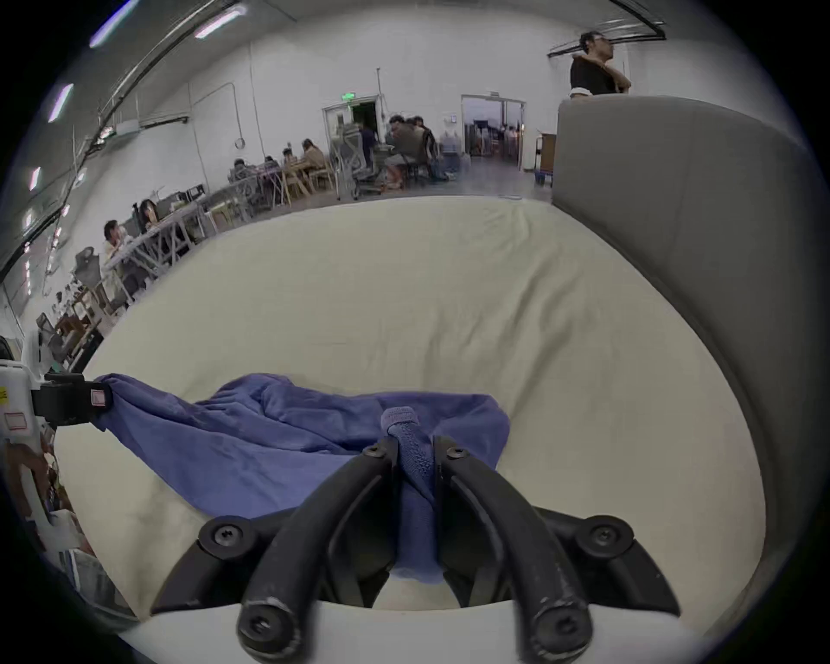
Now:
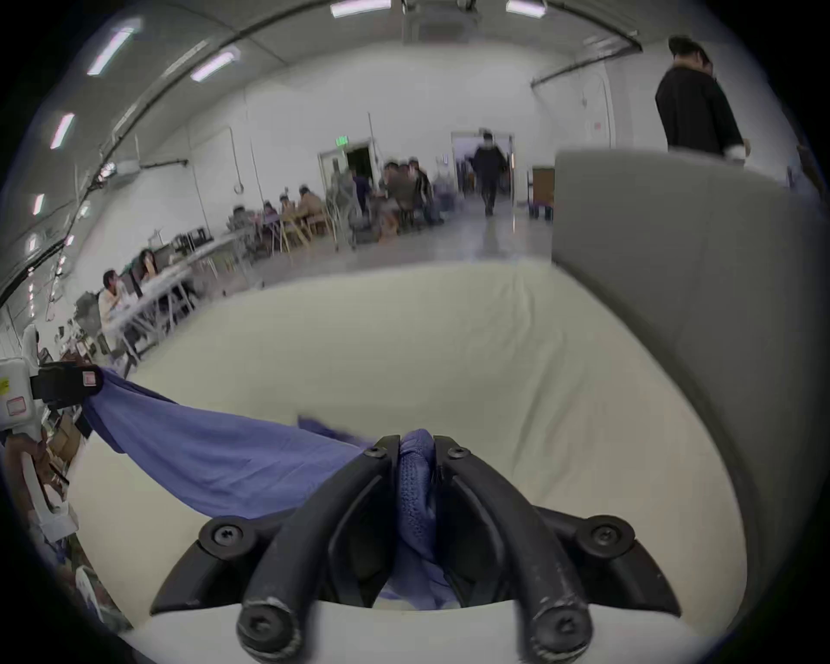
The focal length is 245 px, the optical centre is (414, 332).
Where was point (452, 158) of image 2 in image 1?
[460, 119]
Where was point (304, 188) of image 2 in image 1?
[307, 143]
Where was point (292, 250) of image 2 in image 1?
[293, 202]
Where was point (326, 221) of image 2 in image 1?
[329, 176]
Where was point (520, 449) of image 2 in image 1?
[520, 312]
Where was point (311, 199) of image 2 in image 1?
[315, 154]
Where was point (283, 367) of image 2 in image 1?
[289, 262]
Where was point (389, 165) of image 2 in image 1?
[395, 119]
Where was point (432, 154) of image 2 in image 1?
[440, 114]
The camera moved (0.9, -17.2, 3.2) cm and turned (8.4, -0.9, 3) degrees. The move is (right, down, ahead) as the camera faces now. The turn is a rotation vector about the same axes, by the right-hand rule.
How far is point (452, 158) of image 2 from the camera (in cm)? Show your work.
In image 1: (460, 119)
Lens distortion: too large to triangulate
Depth by eye ≈ 534.6 cm
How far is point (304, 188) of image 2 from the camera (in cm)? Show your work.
In image 1: (307, 143)
Lens distortion: too large to triangulate
Depth by eye ≈ 452.9 cm
